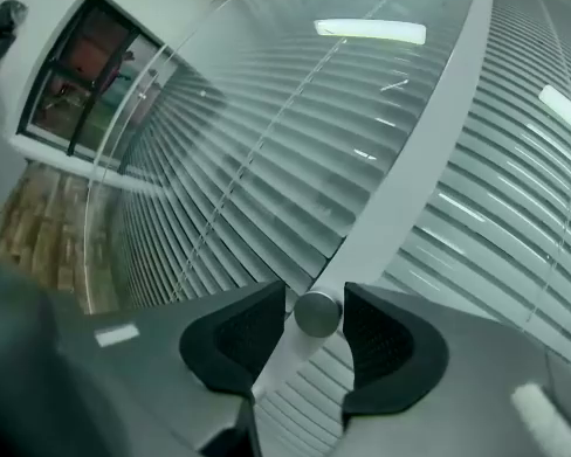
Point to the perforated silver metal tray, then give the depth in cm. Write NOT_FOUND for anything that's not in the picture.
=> NOT_FOUND
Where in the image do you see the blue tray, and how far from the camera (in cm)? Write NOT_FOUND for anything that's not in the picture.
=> NOT_FOUND
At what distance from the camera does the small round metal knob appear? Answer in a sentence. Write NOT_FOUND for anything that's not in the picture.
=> The small round metal knob appears at a camera distance of 10.4 centimeters.
